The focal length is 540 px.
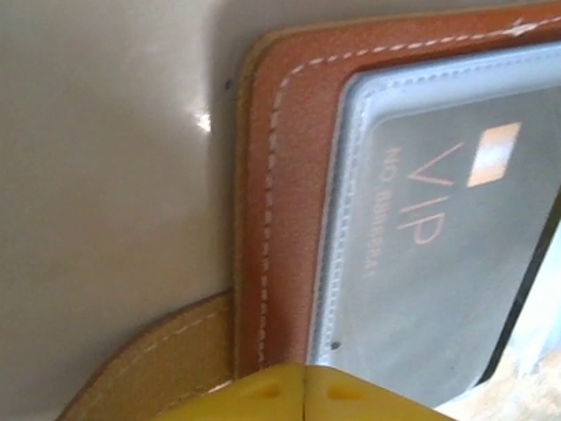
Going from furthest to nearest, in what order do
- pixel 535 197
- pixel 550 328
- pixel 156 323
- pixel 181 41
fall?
pixel 550 328 > pixel 535 197 > pixel 156 323 > pixel 181 41

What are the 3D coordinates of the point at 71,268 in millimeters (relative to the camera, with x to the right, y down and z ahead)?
(-26, 7, 68)

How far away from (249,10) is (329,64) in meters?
0.011

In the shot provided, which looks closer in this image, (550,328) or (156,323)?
(156,323)

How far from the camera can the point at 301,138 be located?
6.9 cm

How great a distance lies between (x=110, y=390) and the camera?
7.8 cm

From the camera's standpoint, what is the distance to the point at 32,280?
0.216 ft

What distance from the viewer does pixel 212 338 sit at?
0.086 m

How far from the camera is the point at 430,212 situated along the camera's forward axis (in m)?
0.089

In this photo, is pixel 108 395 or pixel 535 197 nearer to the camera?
pixel 108 395

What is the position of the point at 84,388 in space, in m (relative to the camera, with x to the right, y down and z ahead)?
(-0.028, 0.025, 0.077)

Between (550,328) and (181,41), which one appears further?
(550,328)

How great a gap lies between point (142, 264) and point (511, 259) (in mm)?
79

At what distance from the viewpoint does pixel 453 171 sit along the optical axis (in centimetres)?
8.6

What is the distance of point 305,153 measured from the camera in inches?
2.77

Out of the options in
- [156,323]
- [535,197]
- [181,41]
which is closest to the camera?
[181,41]

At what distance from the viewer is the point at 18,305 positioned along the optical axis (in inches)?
2.63

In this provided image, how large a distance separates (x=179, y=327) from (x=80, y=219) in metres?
0.025

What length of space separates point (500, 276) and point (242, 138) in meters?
0.075

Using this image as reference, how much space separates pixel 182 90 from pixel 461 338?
0.090m

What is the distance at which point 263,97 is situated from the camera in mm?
63

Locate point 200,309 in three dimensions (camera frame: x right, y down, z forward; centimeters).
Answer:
(-1.2, 1.5, 8.2)
